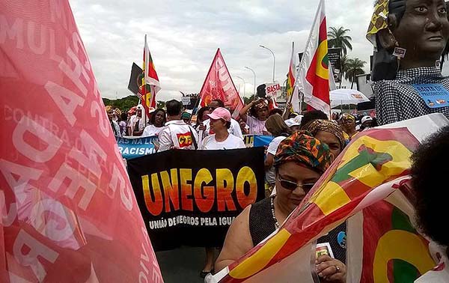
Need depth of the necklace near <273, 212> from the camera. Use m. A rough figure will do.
About 3.09 m from the camera.

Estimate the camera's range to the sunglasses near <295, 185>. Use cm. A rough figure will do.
Maybe 306 cm.

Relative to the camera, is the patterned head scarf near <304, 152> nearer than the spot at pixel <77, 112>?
no

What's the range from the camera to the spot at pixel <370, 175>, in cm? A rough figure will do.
It's 231 cm away.

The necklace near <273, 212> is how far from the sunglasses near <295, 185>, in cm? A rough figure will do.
I get 16 cm.

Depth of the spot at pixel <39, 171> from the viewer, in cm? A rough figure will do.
The depth is 205 cm.

